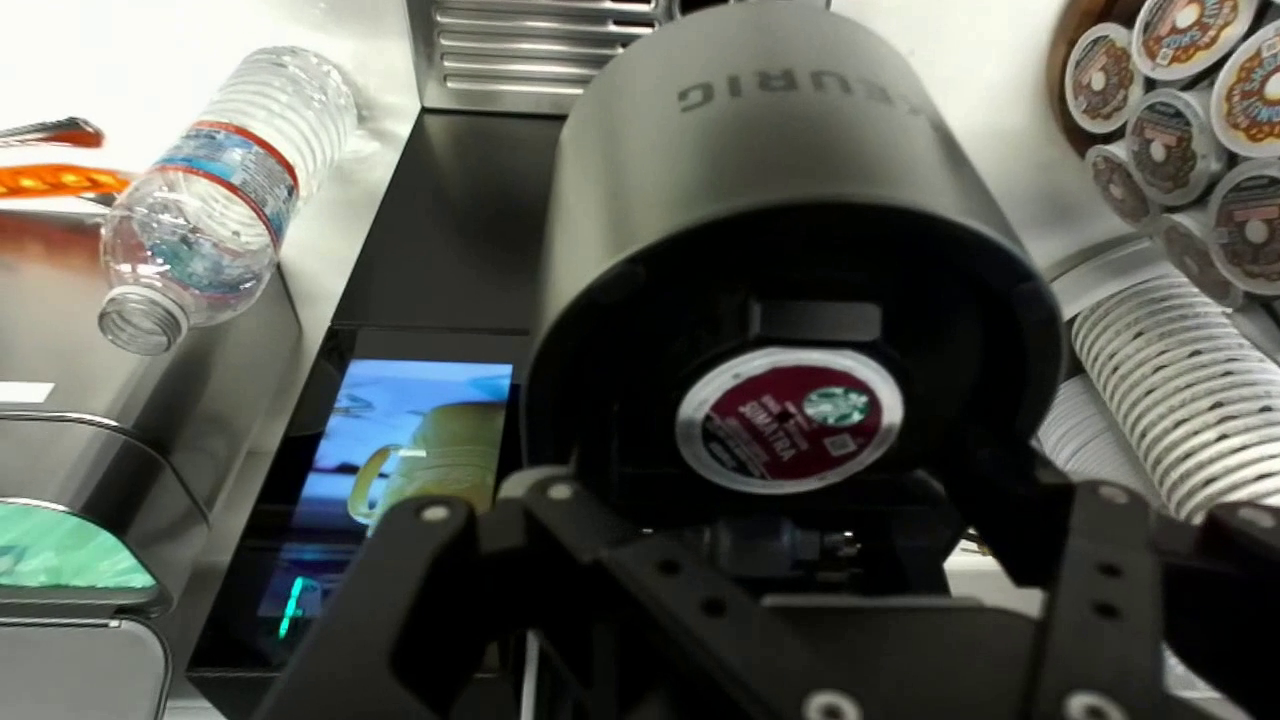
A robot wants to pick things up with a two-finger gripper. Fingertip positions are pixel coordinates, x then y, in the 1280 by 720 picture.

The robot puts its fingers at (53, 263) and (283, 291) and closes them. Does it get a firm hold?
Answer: Yes

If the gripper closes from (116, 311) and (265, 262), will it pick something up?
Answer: Yes

